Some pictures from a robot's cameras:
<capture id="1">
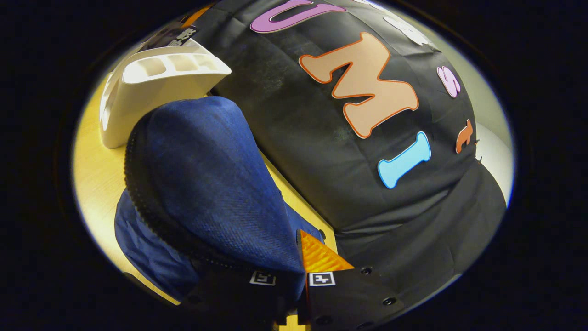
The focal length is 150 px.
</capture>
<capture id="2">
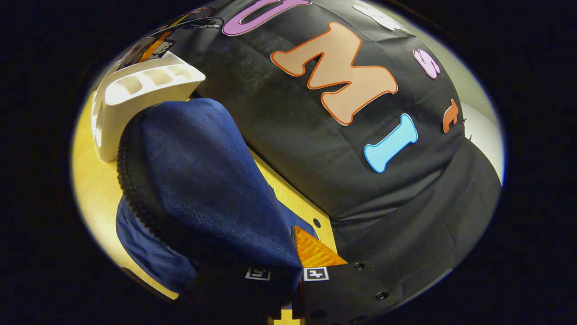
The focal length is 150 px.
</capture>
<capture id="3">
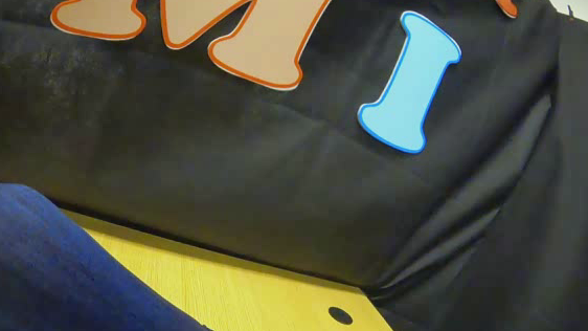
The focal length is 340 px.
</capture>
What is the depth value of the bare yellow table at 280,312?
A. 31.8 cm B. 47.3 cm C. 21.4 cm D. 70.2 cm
B
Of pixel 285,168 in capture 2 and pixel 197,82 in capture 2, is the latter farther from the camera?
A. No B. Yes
A
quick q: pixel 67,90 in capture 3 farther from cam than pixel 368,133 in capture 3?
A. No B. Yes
A
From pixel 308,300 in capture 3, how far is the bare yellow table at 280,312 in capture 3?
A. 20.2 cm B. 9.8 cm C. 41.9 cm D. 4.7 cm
B
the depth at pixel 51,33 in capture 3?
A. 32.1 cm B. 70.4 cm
A
